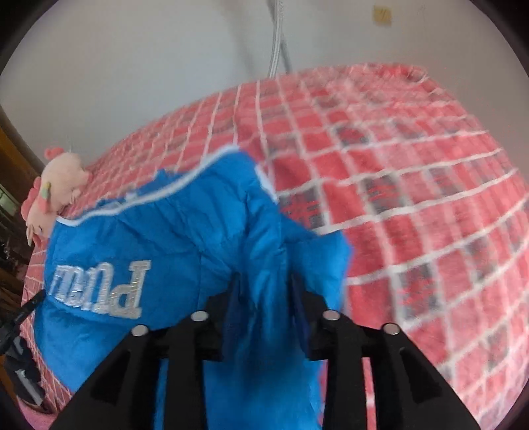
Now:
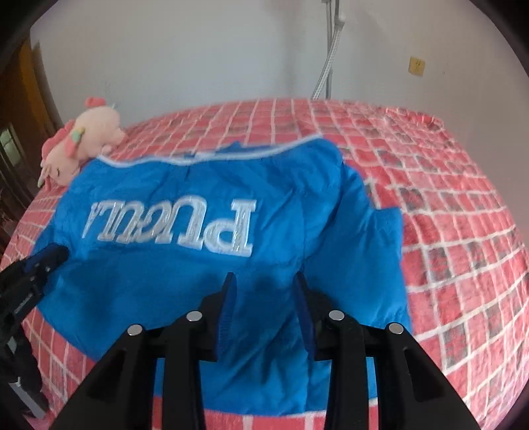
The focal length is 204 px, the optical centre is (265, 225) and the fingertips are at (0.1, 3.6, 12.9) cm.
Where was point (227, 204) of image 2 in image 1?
[127, 266]
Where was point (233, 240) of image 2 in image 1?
[126, 304]
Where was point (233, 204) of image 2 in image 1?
[131, 267]
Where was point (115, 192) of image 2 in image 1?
[66, 256]
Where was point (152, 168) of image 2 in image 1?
[89, 227]
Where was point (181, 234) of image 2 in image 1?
[95, 300]
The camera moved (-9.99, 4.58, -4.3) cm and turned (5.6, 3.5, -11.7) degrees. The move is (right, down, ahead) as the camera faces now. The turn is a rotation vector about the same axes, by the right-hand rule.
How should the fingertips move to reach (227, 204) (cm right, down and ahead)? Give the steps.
Same point in image 1: (127, 266)
Lens distortion: too large to triangulate
Estimated depth ≈ 17.4 cm
Right of the camera = (x − centre x) × depth / focal length = (227 − 265) × 17.4 / 204 = -3.2 cm
Down from the camera = (y − centre y) × depth / focal length = (204 − 225) × 17.4 / 204 = -1.8 cm
Offset = (right, down, depth) − fingertips = (-3.2, -1.8, 17.4) − (0.1, 3.6, 12.9) = (-3.3, -5.4, 4.5) cm
Is that point where the fingertips would close? no
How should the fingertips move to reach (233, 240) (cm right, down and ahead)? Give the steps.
Same point in image 1: (126, 304)
Lens distortion: too large to triangulate
Estimated depth ≈ 15.5 cm
Right of the camera = (x − centre x) × depth / focal length = (233 − 265) × 15.5 / 204 = -2.4 cm
Down from the camera = (y − centre y) × depth / focal length = (240 − 225) × 15.5 / 204 = 1.1 cm
Offset = (right, down, depth) − fingertips = (-2.4, 1.1, 15.5) − (0.1, 3.6, 12.9) = (-2.5, -2.5, 2.6) cm
Is that point where the fingertips would close? no
